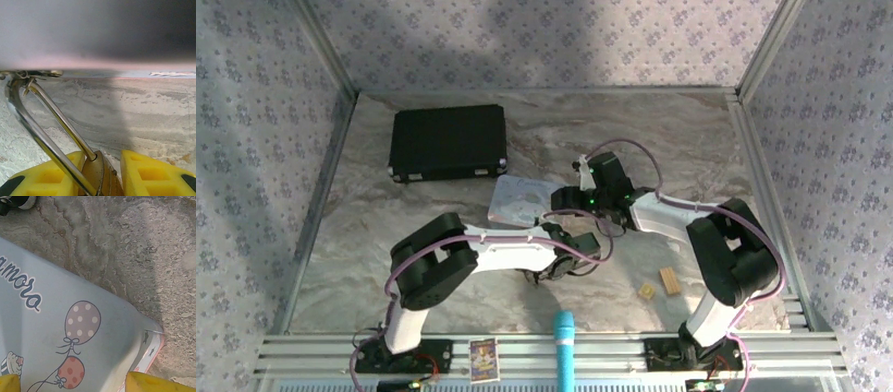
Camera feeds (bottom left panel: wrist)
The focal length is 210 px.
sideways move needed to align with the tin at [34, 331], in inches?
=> 0.7 left
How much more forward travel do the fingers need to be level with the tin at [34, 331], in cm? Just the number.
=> 1.4
